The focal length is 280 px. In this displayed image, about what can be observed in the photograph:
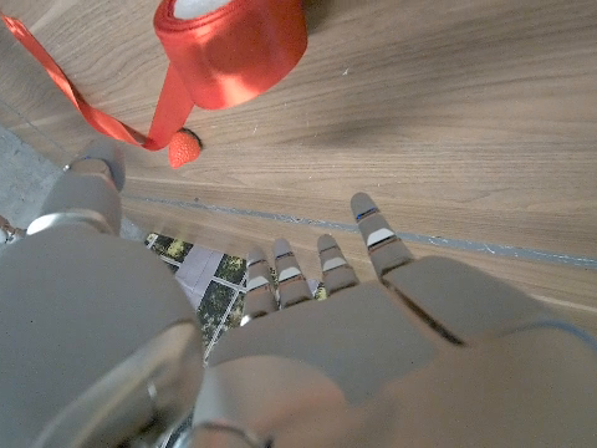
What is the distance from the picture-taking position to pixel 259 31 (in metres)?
0.145

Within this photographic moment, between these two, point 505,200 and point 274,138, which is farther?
point 274,138

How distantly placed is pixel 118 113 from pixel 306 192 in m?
0.315

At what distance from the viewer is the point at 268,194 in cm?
43.6

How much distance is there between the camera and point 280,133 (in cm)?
31.2

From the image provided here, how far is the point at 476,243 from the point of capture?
347mm

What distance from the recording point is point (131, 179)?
628 millimetres

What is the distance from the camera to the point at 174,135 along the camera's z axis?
364mm

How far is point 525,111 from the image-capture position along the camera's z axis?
0.695ft

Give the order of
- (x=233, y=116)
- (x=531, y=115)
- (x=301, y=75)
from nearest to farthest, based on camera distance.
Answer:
(x=531, y=115), (x=301, y=75), (x=233, y=116)

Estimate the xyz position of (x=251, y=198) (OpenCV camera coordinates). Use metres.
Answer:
(-0.083, -0.040, 0.469)

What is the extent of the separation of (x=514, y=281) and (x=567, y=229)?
0.388ft

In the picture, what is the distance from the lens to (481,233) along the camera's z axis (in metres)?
0.329

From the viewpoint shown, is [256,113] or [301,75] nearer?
[301,75]

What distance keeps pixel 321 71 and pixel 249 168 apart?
0.186 metres

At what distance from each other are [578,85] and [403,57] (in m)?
0.098

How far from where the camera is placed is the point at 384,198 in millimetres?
340

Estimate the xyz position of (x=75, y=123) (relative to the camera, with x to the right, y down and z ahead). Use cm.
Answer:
(-44.1, -18.2, 49.2)

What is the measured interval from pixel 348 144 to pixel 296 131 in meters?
0.056

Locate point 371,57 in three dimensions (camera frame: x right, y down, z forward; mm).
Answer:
(51, -111, 214)

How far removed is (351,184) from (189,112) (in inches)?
8.58

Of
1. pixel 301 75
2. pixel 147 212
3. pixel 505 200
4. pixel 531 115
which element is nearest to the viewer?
pixel 531 115

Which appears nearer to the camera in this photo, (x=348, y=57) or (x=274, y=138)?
(x=348, y=57)
